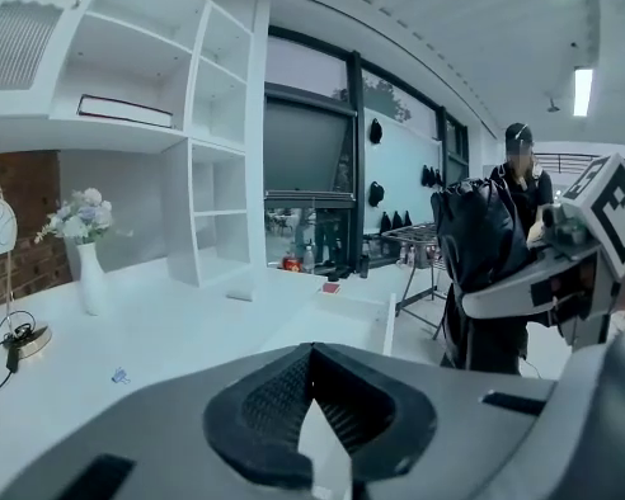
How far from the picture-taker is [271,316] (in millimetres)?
447

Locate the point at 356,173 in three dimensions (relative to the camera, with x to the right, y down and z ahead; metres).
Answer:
(0.386, -0.673, 1.587)

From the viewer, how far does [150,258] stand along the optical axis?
66.6 cm

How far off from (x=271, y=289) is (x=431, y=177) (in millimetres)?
2572

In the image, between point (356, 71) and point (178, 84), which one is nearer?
point (178, 84)

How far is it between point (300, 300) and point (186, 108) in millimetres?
698

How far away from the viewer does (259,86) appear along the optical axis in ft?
2.797

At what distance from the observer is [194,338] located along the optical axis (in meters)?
0.342

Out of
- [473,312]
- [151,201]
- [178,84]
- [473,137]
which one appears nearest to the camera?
[473,312]

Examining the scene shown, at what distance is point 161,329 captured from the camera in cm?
35.3

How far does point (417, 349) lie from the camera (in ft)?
4.084

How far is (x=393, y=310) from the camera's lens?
51.5 cm

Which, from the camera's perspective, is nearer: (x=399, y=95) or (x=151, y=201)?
(x=151, y=201)

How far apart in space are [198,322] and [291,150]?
1366 millimetres

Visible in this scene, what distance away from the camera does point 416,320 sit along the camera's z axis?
1.604 m

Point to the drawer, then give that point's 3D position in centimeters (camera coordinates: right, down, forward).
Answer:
(342, 321), at (10.1, 24.2, 62.1)

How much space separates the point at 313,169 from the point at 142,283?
4.514 feet

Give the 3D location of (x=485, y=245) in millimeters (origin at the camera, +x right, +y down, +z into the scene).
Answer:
(141, -3, 126)
